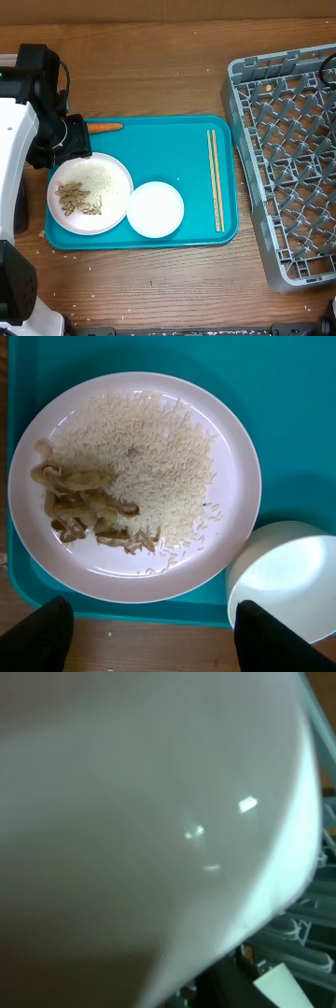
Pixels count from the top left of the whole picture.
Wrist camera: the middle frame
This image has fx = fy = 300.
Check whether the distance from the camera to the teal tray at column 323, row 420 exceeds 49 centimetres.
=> no
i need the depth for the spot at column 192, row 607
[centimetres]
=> 30
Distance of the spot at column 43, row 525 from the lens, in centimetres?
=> 23
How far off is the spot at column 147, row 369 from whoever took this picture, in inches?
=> 8
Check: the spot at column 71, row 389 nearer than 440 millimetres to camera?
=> yes
